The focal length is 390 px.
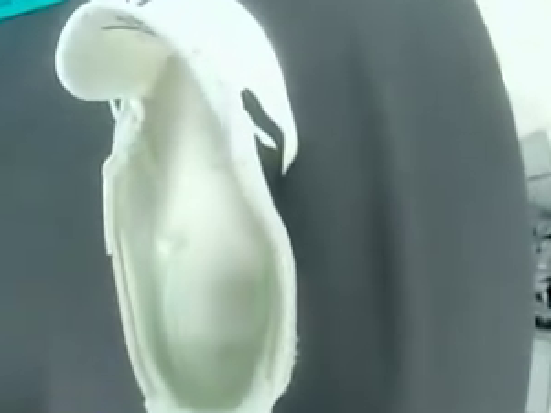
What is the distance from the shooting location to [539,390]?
0.747 meters

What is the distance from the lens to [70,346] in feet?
0.723

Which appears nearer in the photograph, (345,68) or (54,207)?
(54,207)

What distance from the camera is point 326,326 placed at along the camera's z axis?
244 mm

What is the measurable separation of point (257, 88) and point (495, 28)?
1646 mm

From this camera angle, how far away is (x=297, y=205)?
259 millimetres

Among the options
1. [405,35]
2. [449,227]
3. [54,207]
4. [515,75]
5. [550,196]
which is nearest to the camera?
[54,207]

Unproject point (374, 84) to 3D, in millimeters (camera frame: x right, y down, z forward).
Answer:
(77, -99, 289)

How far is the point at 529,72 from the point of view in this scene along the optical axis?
1347 millimetres

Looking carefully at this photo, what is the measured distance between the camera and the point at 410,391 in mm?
241

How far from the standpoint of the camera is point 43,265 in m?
0.230

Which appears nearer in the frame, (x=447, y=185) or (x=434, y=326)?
(x=434, y=326)

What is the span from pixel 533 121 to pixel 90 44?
1.632 meters

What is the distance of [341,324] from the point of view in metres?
0.245

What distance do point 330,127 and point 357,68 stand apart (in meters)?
0.061

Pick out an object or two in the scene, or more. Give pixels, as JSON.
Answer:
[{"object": "shoe", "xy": [194, 269]}]

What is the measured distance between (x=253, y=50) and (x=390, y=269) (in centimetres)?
18.8

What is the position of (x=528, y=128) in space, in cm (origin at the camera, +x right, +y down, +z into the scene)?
(97.6, -36.2, 126.7)
